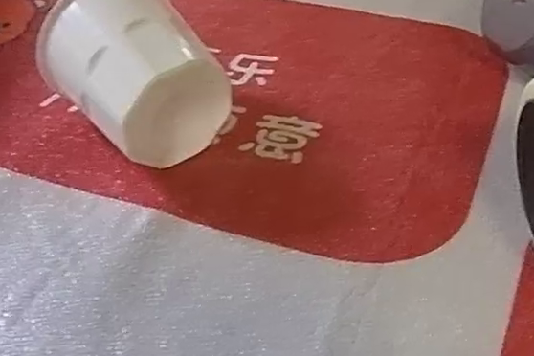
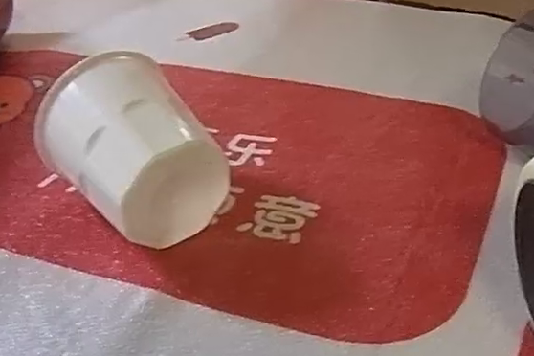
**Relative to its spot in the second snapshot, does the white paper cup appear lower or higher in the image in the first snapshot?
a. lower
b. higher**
b

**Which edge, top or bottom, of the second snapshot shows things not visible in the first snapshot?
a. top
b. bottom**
a

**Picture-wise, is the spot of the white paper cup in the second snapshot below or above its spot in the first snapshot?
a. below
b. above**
a

